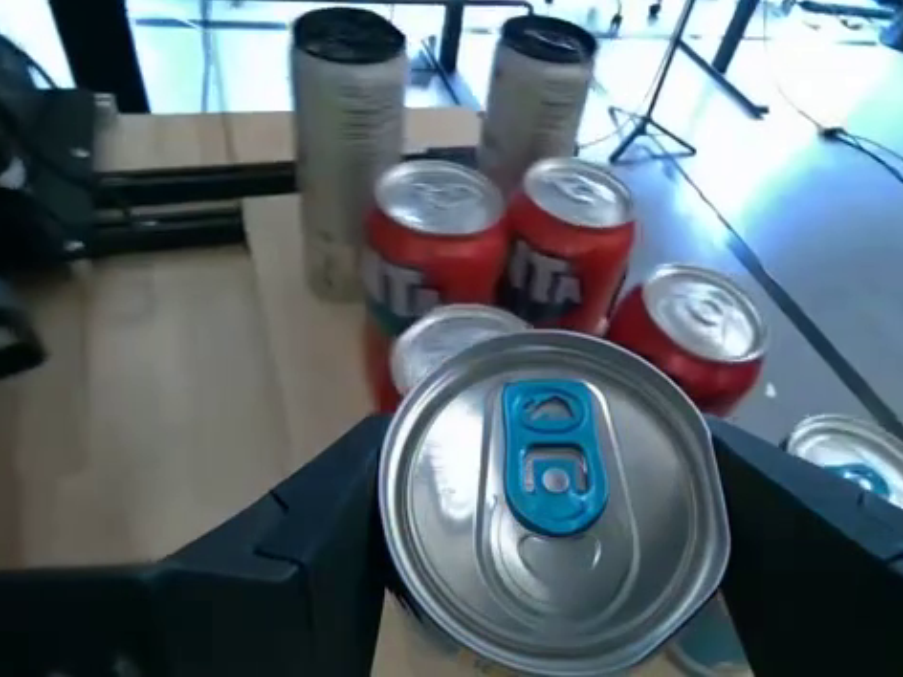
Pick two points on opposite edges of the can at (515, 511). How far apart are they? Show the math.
Physical size ~ 4.8 cm
Endpoints: (385, 536), (716, 474)
Apparent size = sqrt((716 - 385)**2 + (536 - 474)**2) = 337 px
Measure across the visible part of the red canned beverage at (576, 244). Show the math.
Physical size ~ 5.6 cm
Endpoints: (513, 236), (628, 252)
Apparent size = sqrt((628 - 513)**2 + (252 - 236)**2) = 116 px
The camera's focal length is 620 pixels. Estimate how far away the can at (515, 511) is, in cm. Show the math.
Distance = focal length * physical size / apparent size = 620 * 4.8 / 337 = 8.8 cm
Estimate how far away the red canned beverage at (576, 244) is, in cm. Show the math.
Distance = focal length * physical size / apparent size = 620 * 5.6 / 116 = 29.9 cm
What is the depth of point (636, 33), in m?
3.139
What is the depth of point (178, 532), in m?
0.320
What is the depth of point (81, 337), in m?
0.387
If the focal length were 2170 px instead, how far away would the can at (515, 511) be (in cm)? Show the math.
Distance = focal length * physical size / apparent size = 2170 * 4.8 / 337 = 30.9 cm
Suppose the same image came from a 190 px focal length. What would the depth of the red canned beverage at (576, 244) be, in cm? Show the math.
Distance = focal length * physical size / apparent size = 190 * 5.6 / 116 = 9.2 cm
